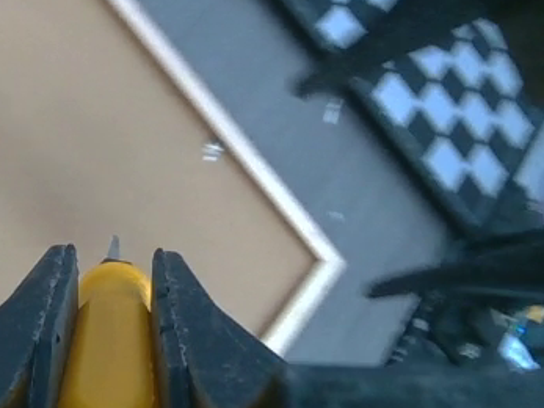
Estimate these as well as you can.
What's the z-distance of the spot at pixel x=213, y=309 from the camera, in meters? About 0.105 meters.
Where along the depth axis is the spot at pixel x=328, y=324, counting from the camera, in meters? Its depth is about 0.519 meters.
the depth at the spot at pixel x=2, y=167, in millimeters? I'd estimate 378 millimeters.
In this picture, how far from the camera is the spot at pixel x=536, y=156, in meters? 0.710 meters.
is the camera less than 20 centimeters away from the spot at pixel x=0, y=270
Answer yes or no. no
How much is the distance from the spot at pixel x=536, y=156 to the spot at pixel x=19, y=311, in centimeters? It comes to 67.7 centimeters.
